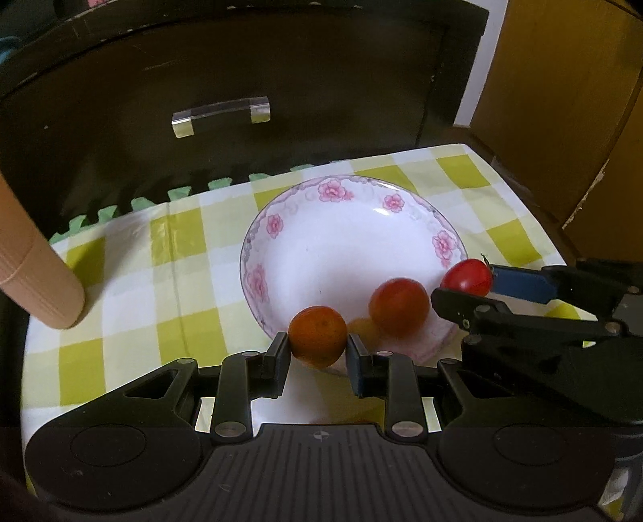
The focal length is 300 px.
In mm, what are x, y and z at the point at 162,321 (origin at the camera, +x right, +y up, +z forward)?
(-127, -40, 216)

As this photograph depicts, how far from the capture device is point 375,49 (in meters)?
0.221

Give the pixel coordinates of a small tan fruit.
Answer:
[364,329]

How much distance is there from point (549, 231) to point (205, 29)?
0.797 m

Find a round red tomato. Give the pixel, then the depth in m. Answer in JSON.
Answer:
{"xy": [399, 307], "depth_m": 0.193}

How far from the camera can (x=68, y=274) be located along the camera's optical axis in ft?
0.616

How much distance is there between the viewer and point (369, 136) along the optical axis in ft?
1.015

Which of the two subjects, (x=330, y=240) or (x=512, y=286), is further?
(x=330, y=240)

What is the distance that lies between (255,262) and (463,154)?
30.1cm

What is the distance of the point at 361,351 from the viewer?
12.1 centimetres

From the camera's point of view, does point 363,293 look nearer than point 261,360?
No

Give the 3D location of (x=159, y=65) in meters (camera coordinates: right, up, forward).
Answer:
(-0.134, 0.171, 0.178)

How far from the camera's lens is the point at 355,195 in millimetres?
272

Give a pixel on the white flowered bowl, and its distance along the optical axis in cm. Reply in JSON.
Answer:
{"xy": [346, 237], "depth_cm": 26.2}

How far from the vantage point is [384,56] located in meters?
0.229

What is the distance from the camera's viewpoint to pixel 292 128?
0.277 meters

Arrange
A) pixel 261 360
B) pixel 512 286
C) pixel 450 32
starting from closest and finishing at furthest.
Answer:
pixel 261 360
pixel 512 286
pixel 450 32

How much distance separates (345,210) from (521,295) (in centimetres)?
17.2

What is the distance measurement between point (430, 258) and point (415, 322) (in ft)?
0.250

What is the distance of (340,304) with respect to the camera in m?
0.230
